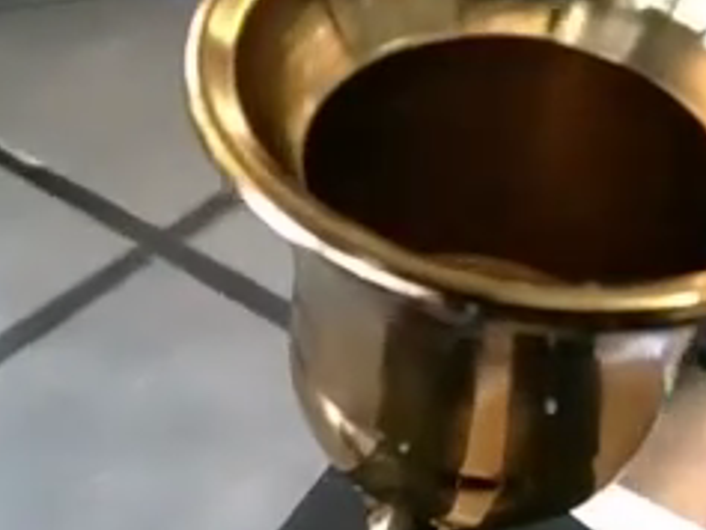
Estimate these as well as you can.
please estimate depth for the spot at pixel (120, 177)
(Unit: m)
2.420 meters

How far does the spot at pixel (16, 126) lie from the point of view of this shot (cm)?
263.3 centimeters

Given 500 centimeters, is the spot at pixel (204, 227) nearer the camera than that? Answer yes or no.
yes

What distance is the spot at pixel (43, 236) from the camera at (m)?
2.241 meters

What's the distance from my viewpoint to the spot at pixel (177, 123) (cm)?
260.5 centimeters

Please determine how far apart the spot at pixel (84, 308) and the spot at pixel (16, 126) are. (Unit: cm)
84.0 centimeters

